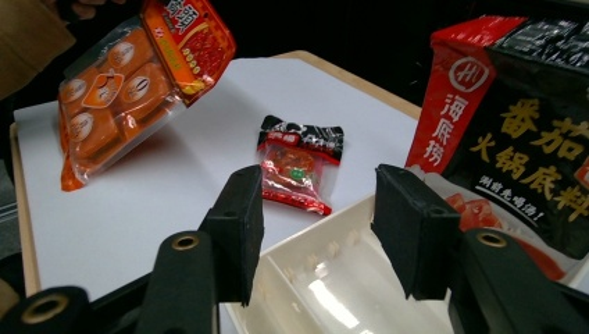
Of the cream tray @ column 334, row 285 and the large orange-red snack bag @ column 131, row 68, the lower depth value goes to the cream tray.
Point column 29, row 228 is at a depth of 0.311 meters.
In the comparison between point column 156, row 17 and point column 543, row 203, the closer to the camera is point column 543, row 203.
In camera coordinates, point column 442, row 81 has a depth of 0.231 meters.
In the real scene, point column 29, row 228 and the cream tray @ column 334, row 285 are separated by 0.315 meters, point to point.
